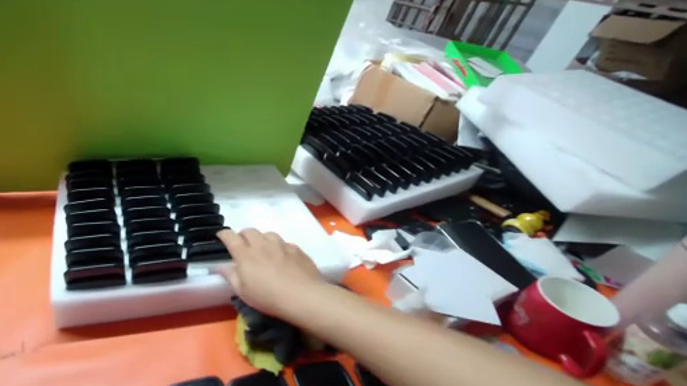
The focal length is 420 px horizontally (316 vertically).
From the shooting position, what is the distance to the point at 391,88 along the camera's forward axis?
96.0cm

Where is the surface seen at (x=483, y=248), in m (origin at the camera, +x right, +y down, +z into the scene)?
(0.237, 0.123, 0.878)

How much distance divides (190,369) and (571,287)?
0.475 meters

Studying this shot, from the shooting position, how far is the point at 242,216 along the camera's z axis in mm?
592

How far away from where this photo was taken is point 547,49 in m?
2.221

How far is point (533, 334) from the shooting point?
0.608 metres

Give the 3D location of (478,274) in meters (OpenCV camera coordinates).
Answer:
(0.156, 0.128, 0.607)

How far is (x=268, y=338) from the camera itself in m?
0.470

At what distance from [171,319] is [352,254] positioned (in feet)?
0.912

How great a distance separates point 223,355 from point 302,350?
8.2cm

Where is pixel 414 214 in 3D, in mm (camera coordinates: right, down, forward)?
(115, 45, 818)

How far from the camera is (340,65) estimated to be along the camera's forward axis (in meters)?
1.113

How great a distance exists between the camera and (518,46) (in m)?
3.613

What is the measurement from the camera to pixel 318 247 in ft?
1.928

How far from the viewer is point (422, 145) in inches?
32.52

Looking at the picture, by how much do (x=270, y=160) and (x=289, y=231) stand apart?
0.190 metres

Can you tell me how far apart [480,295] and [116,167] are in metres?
0.521

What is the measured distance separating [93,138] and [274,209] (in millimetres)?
296
